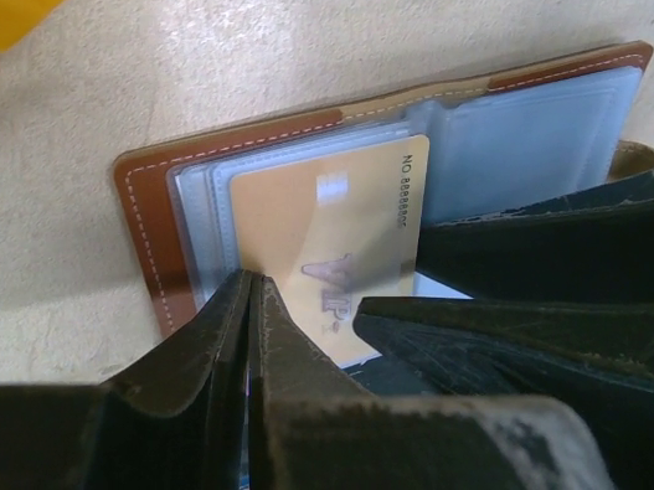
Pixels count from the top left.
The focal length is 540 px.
Of the gripper's left or right sides in the wrist camera view, which one has the wallet at (521, 124)?

right

In 'from the camera, the tan credit card at (328, 210) is on the ___ of the wallet at (521, 124)', which option is correct, left or right?

left

Picture a shutter sliding up over the image from the bottom. Which gets covered first: the tan credit card at (328, 210) or the wallet at (521, 124)?

the tan credit card

